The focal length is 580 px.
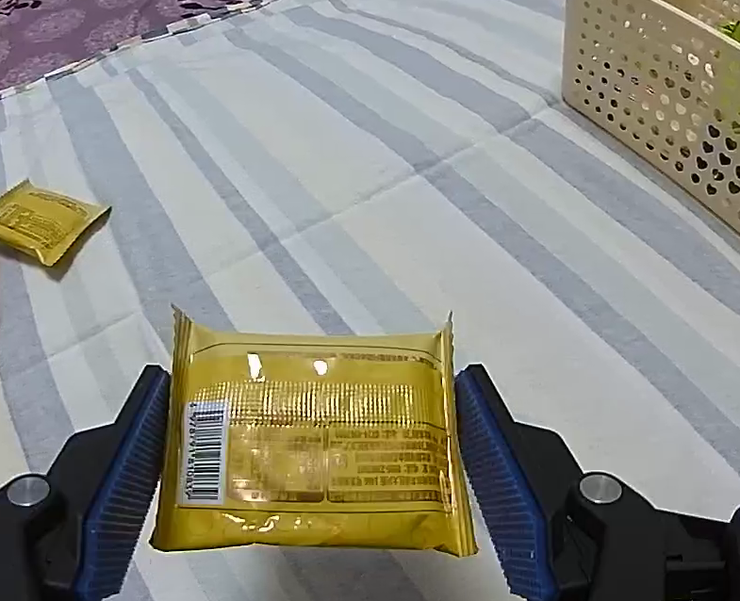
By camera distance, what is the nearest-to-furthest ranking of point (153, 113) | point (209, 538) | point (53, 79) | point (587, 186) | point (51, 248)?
1. point (209, 538)
2. point (51, 248)
3. point (587, 186)
4. point (153, 113)
5. point (53, 79)

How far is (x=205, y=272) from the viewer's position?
278mm

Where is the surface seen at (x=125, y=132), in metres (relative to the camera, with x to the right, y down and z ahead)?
(-0.168, -0.115, 0.364)

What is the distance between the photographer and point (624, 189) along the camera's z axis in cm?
30.0

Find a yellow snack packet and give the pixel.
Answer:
(310,445)

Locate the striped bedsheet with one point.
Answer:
[410,200]

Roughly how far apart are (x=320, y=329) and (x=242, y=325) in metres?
0.036

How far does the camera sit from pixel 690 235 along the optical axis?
0.914 feet

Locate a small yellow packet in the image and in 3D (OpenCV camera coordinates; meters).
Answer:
(37, 222), at (-0.186, -0.040, 0.285)

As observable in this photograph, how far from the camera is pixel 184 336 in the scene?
0.122 metres

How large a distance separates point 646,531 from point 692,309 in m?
0.215

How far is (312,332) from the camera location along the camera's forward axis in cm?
25.9

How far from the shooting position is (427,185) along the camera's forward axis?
310 mm

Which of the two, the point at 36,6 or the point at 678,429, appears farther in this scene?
the point at 36,6

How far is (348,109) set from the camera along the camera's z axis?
14.23 inches

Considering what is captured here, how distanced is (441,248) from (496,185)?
5.7 centimetres

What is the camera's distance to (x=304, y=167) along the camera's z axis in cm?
32.5

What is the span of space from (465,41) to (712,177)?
22.5cm

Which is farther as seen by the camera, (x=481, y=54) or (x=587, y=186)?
(x=481, y=54)

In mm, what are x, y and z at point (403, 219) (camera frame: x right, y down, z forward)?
(18, -41, 295)
